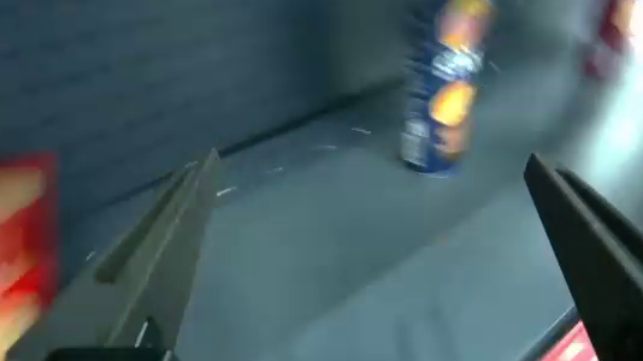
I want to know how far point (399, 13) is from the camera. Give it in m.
Around 0.444 m.
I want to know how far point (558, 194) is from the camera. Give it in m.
Around 0.104 m.
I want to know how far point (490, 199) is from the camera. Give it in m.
Around 0.389 m.
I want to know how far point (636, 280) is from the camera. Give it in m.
Around 0.074 m.
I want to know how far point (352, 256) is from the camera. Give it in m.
Around 0.344 m.
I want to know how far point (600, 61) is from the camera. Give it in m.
Around 0.562 m.
